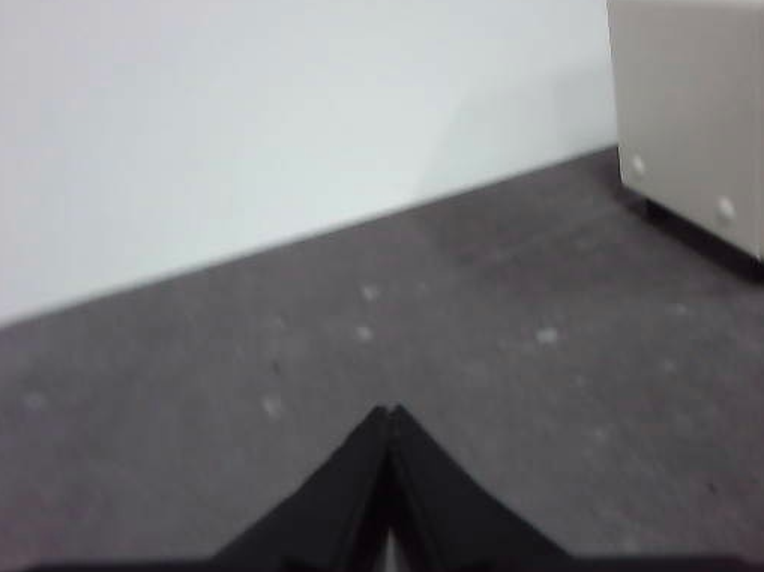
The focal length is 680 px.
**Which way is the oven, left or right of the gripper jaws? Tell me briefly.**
I'd say right.

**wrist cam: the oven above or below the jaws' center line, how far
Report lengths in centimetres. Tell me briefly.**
About 3.3cm up.

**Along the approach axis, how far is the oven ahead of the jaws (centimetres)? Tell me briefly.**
Roughly 37.2cm.

